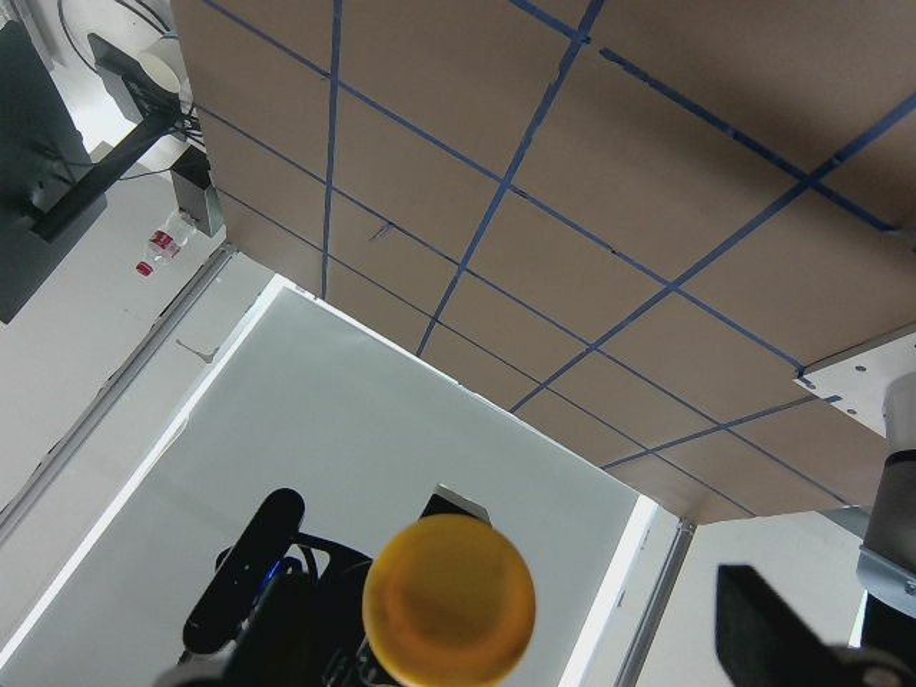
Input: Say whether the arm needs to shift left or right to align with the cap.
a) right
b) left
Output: b
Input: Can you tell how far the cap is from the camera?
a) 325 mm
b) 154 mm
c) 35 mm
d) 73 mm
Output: b
